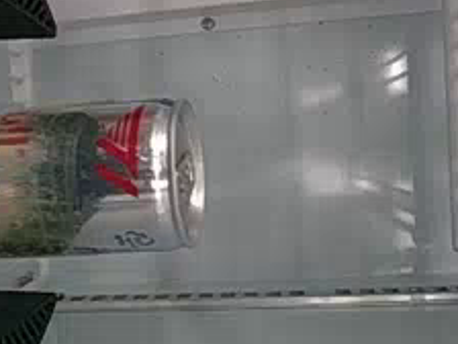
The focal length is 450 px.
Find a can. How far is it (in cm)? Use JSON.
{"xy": [66, 179], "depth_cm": 13.6}
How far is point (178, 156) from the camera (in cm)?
14.1
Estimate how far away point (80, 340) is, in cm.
23.9
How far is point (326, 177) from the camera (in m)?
0.295
